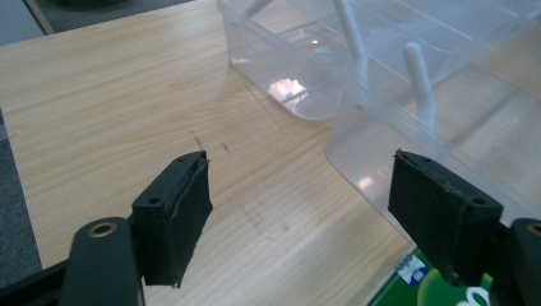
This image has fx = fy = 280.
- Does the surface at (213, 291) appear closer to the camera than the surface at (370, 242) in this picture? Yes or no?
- Yes.
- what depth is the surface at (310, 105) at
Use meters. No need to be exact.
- 0.29m.
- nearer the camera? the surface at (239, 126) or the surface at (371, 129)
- The surface at (371, 129).
